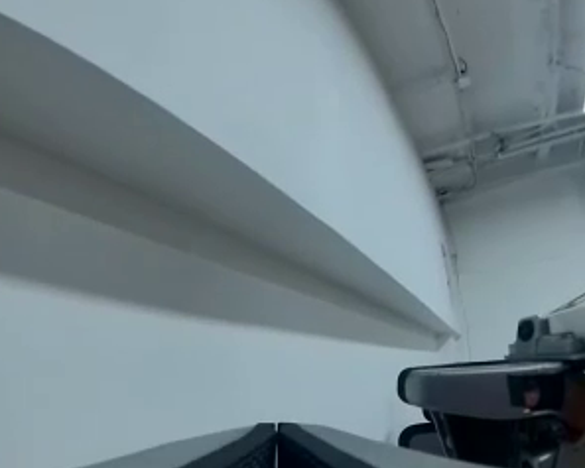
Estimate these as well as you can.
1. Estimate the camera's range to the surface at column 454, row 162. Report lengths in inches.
Close to 107.4 inches.
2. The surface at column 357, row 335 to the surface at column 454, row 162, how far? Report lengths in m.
About 2.505 metres.
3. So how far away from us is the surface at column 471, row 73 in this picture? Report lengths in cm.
The surface at column 471, row 73 sits about 196.1 centimetres away.
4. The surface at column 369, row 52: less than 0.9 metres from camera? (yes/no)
no
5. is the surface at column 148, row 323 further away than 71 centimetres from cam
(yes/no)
no
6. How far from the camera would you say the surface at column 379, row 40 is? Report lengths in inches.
I'd estimate 71.0 inches.
